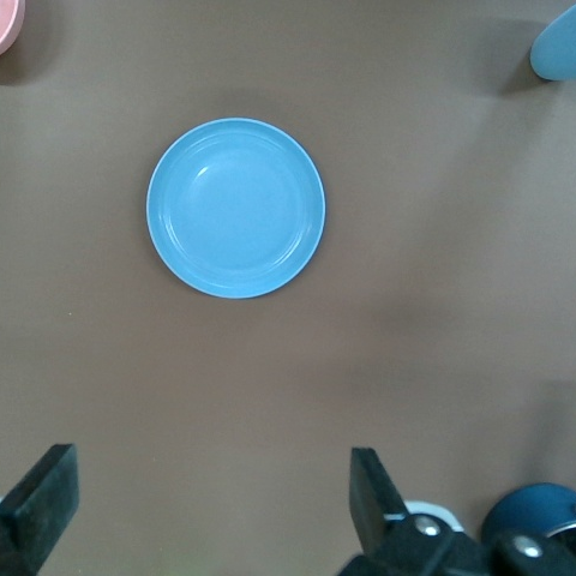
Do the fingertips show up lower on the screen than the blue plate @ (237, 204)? Yes.
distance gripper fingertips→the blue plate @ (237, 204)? 40 cm.
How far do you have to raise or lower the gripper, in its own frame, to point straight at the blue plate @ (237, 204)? Up 11 cm.
